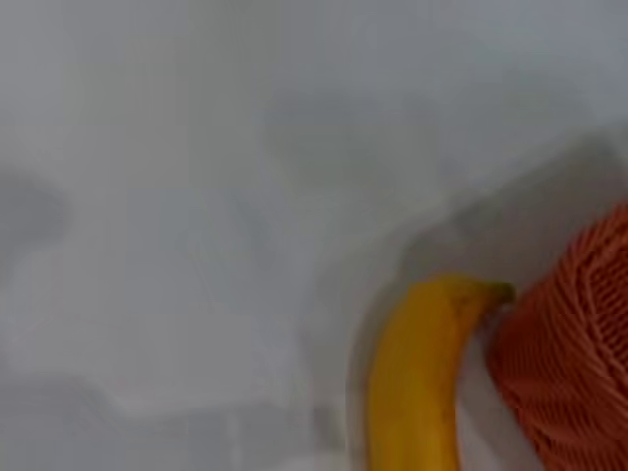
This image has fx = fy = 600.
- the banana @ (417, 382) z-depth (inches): 11.6
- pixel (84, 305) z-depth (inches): 11.3
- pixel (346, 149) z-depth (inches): 14.2
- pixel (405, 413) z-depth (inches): 11.5
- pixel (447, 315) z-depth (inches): 12.0
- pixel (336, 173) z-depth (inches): 13.9
